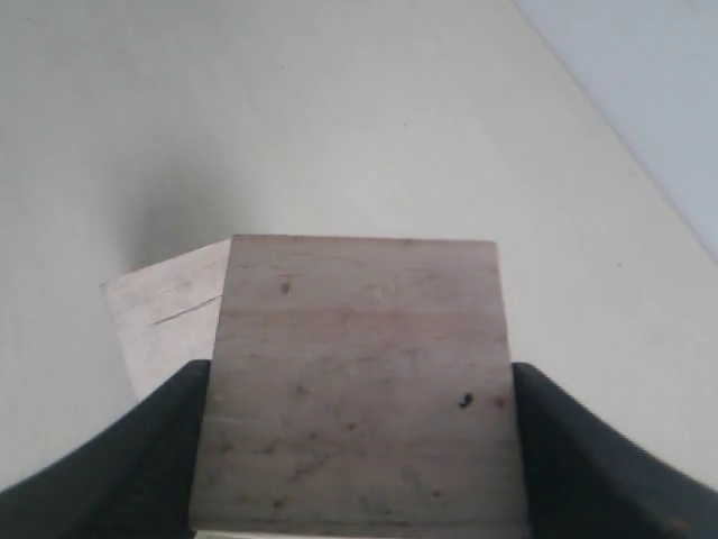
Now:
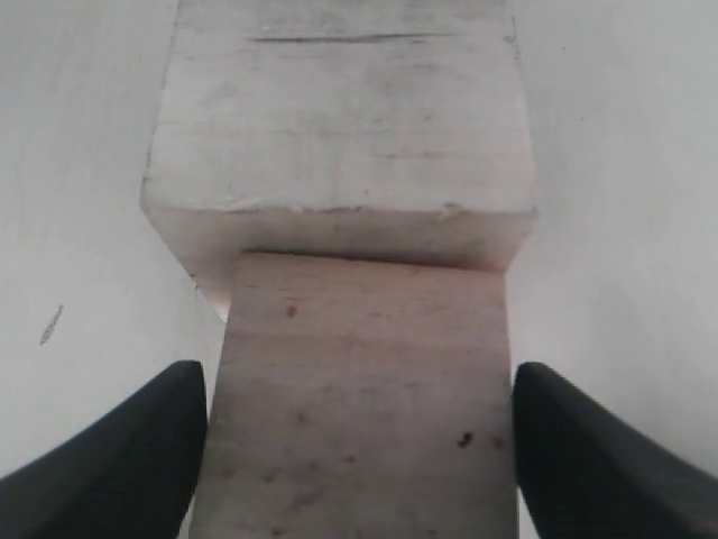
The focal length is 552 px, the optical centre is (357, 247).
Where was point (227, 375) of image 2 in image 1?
moved
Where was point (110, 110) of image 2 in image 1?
[41, 348]
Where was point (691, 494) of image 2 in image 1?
on the gripper
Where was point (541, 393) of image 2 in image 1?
on the gripper
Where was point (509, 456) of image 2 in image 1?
on the gripper
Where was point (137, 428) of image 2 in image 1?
on the gripper
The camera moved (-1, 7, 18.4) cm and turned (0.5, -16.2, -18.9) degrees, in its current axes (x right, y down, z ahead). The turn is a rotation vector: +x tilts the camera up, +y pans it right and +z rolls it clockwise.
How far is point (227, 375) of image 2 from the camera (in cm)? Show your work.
Match in image 1: it moved, so can't triangulate
Depth ~ 10.7 cm
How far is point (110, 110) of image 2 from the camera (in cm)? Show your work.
Match in image 1: (41, 348)
Lens distortion: small
With the camera's turn undone = (41, 348) rotated by (-0.5, 16.2, 18.9) degrees = (207, 269)
Shift in y = 269 - 110 = 159 px
Pixels from centre = 269 - 247 = 22 px
Depth = (focal length * move down - pixels from centre * move ahead) / shift = (552 * 7 - 22 * 18.4) / 159 = (3864 - 404.8) / 159 = 3459.2 / 159 = 21.8 cm
